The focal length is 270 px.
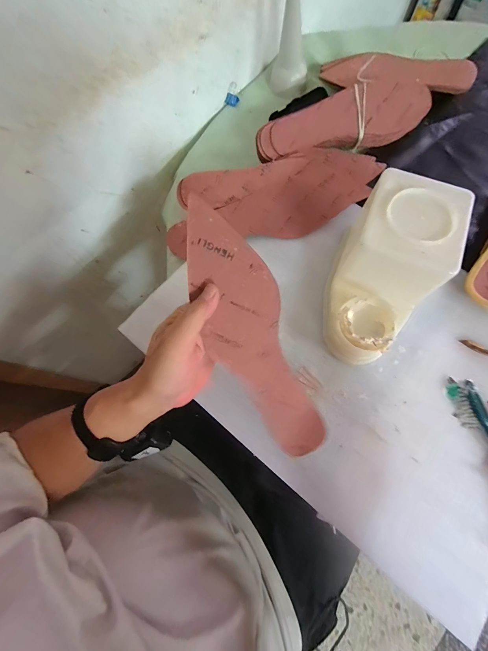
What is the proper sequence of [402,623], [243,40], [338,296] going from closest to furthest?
[338,296] → [243,40] → [402,623]

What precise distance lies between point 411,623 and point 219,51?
57.39 inches

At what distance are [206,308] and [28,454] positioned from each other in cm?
29.1

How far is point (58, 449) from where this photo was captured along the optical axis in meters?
0.338

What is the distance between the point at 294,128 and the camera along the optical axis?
41.4 cm

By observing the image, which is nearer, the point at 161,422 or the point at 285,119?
the point at 161,422

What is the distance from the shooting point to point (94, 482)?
424 millimetres

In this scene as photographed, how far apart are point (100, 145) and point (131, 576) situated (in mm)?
565

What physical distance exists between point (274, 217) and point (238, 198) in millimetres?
63

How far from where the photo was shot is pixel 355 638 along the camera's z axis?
80.4 centimetres

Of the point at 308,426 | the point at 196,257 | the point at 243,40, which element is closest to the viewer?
the point at 196,257

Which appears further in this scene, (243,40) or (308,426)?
(243,40)

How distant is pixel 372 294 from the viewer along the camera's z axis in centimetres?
30.8

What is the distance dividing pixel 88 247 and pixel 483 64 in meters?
0.854

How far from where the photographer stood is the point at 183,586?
291 mm

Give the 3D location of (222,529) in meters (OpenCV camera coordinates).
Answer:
(-0.028, 0.271, 0.361)

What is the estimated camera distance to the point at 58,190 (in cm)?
41.8

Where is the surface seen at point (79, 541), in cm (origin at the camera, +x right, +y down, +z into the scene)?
(-16.7, 21.9, 27.6)

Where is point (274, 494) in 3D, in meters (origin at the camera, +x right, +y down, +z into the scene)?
(0.047, 0.264, 0.426)

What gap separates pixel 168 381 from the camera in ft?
0.783

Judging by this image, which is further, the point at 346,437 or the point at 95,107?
the point at 95,107

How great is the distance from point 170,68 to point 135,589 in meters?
0.682

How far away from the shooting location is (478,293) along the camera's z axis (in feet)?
1.168
